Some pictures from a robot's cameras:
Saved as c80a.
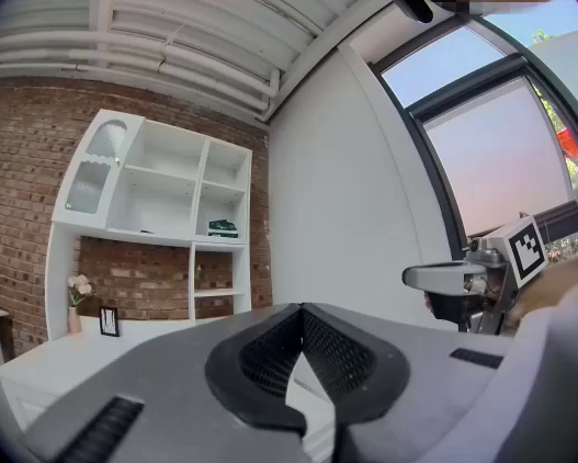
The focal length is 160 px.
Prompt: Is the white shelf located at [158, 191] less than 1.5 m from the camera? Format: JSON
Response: {"answer": true}

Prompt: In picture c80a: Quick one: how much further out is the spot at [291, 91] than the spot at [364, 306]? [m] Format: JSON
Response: {"answer_m": 0.754}

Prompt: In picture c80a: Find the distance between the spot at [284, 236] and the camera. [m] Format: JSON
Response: {"answer_m": 1.234}

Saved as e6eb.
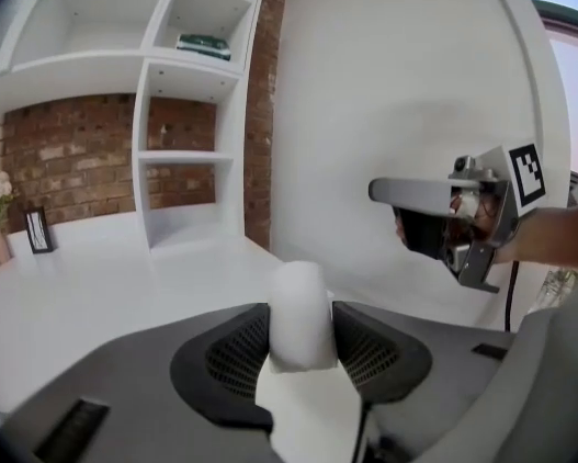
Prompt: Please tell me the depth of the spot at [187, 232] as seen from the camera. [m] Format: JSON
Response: {"answer_m": 0.539}

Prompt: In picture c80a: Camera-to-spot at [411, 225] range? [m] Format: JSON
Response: {"answer_m": 0.547}

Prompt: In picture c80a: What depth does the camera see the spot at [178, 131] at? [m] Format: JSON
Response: {"answer_m": 0.819}

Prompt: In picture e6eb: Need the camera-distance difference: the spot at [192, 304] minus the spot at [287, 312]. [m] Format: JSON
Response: {"answer_m": 0.163}

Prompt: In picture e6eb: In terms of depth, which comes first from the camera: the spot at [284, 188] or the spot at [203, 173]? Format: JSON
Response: {"answer": "spot at [203, 173]"}

